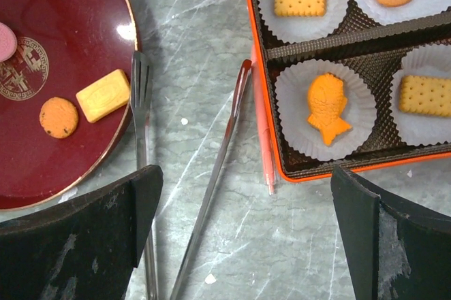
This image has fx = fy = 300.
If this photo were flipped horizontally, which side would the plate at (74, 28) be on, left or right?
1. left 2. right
2

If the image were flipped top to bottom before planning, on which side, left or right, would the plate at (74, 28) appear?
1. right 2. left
2

